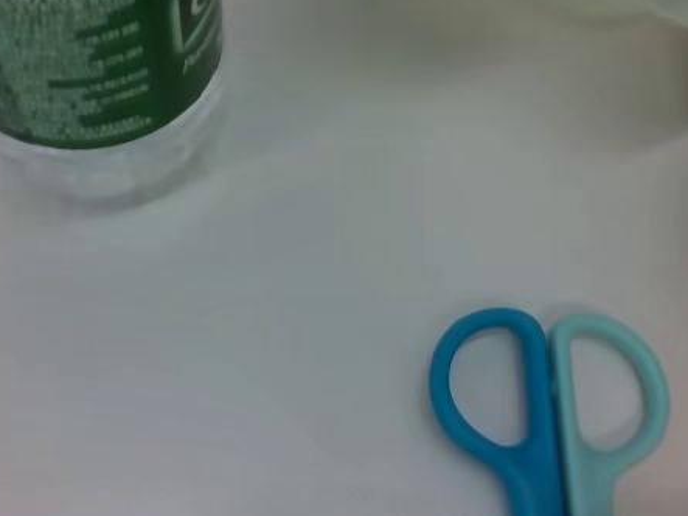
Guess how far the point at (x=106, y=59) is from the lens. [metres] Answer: 0.167 metres from the camera.
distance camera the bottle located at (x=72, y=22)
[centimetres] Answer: Roughly 15.6 centimetres from the viewpoint.
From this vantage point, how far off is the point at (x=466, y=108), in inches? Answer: About 9.3 inches from the camera.
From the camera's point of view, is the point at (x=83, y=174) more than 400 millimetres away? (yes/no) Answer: No.
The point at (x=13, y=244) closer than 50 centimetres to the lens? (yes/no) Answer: Yes.
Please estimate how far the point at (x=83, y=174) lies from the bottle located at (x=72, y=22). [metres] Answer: I get 0.050 metres.
